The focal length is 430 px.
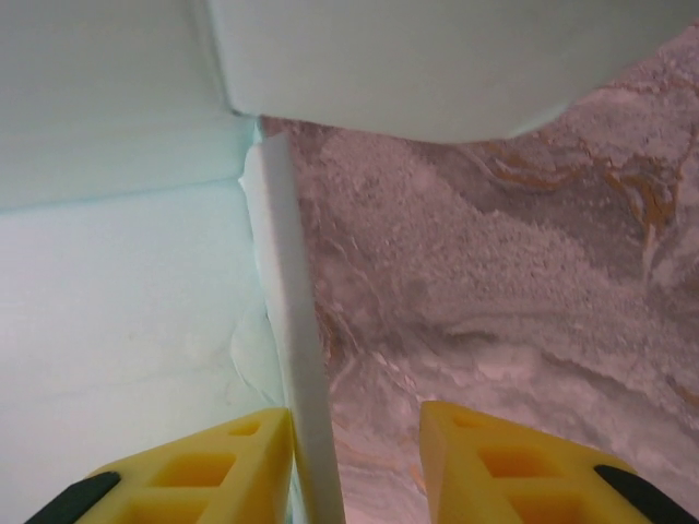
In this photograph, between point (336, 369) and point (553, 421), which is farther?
point (336, 369)

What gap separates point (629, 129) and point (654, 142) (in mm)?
11

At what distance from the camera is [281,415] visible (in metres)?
0.085

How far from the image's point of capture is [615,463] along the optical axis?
0.211 ft

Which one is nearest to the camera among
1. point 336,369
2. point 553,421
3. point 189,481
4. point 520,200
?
point 189,481

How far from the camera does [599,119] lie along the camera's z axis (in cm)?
18.1

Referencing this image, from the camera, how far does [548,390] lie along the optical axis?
0.167m

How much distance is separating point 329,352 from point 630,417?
0.419 feet

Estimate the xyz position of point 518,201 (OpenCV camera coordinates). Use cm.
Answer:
(7.4, -2.7, 18.8)

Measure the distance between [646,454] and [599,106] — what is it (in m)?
0.139

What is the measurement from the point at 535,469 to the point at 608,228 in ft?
0.436

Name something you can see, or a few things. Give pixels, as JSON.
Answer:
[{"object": "pale aqua thin-card paper box", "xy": [121, 296]}]

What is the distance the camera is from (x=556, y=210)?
0.592 feet

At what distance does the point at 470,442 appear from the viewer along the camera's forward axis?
0.234 ft

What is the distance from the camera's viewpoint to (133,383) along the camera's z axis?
120 millimetres

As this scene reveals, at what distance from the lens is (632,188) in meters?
0.170

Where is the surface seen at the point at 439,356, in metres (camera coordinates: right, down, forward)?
(0.039, 0.041, 0.188)

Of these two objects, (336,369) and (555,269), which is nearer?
(555,269)
